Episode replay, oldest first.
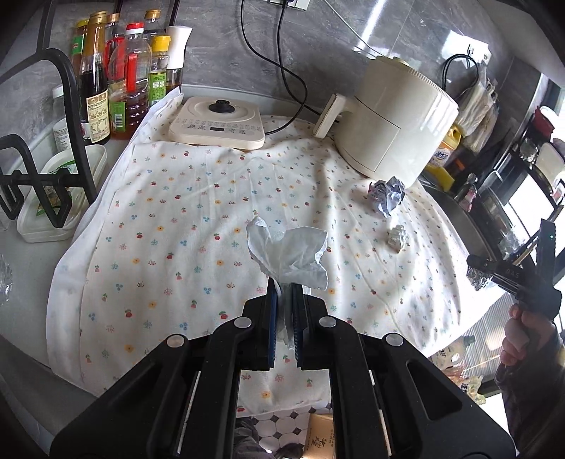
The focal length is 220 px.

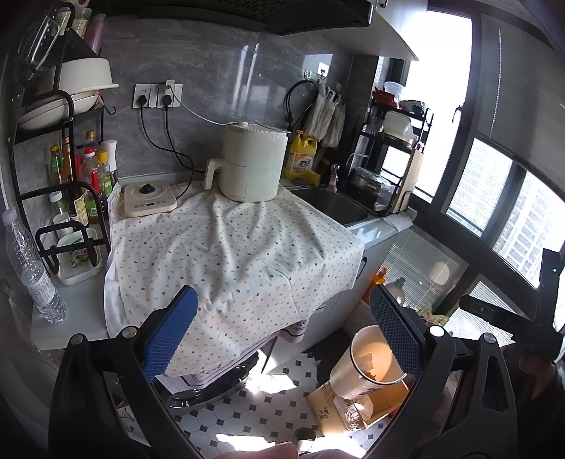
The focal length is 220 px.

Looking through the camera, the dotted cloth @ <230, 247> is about 53 centimeters away.
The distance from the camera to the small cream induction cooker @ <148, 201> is 57 centimeters.
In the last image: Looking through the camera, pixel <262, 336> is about 52 centimeters away.
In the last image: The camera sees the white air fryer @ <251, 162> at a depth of 66 centimeters.
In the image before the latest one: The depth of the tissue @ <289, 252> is 12 centimeters.
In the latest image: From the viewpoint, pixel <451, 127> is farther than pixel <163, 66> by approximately 24 centimeters.
